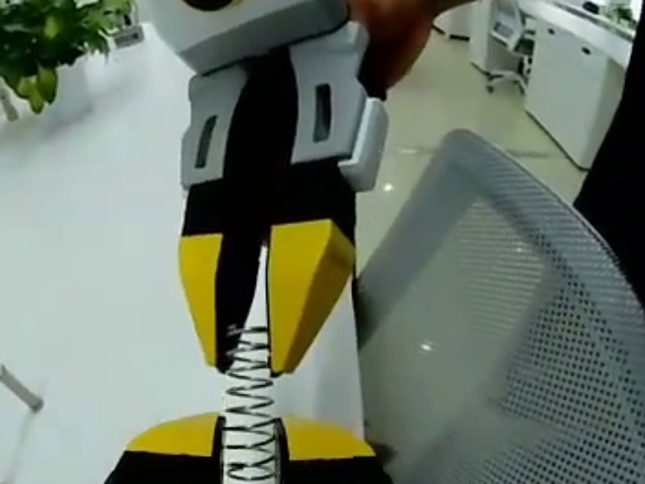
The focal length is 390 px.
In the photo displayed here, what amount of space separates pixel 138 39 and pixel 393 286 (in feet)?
4.367

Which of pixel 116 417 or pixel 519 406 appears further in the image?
pixel 116 417

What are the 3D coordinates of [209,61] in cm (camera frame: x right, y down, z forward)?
(-4.7, -7.9, 15.0)

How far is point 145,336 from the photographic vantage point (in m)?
0.294

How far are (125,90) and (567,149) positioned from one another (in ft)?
7.943

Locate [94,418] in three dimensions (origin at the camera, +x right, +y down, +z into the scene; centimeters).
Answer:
(-16.7, 13.7, 23.4)

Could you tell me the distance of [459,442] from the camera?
0.231 m

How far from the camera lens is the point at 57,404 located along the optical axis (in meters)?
0.236

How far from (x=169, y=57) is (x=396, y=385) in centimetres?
101.8

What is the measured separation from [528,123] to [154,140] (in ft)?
8.906

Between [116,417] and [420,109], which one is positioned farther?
[420,109]

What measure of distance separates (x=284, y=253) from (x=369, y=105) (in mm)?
58

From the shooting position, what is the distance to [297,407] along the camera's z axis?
0.841 feet

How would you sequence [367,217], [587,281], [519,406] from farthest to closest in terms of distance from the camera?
[367,217] > [519,406] > [587,281]

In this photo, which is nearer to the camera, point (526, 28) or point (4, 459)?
point (4, 459)

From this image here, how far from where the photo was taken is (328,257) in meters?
0.115

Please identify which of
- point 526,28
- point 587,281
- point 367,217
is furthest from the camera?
point 526,28

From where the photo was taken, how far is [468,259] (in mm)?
255

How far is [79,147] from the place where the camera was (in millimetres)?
548

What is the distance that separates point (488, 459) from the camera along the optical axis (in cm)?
21.2

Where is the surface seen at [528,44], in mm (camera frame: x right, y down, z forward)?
(1609, -1432, 2341)

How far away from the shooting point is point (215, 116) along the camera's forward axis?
15.1 cm

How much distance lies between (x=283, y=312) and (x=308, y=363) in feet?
0.611
